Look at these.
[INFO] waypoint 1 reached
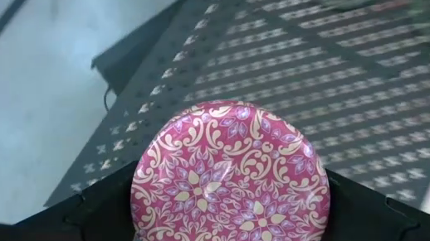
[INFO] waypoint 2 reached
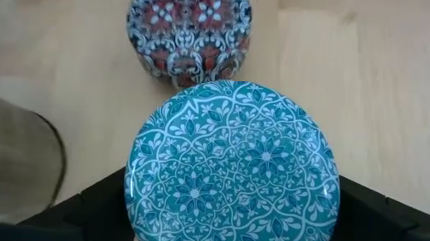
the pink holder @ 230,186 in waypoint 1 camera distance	82 mm.
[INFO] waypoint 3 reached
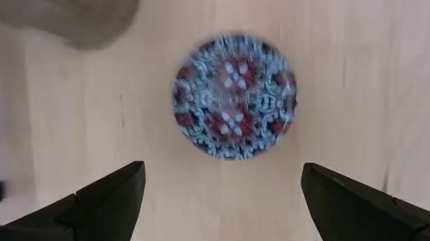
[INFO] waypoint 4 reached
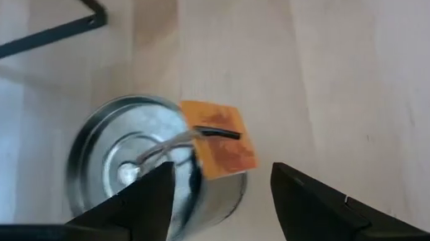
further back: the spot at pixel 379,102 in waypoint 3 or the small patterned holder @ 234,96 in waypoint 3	The spot at pixel 379,102 in waypoint 3.
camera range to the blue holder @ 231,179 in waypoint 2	73 mm.
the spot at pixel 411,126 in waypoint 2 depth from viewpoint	151 mm.
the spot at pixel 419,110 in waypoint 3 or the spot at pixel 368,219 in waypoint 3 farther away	The spot at pixel 419,110 in waypoint 3.
